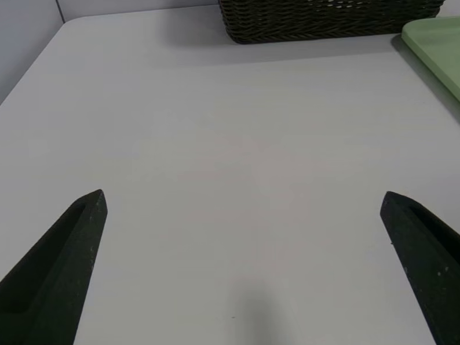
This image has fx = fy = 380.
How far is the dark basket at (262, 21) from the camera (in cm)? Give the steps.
True size: about 20.8 cm
Edge pixels: (224, 21), (408, 21)
Size in the image = 408 - 224 = 184 px
Distance = focal length * true size / size in the image = 380 * 20.8 / 184 = 43.0 cm
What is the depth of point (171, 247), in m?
0.234
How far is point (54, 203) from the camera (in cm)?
27.3
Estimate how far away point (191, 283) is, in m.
0.213
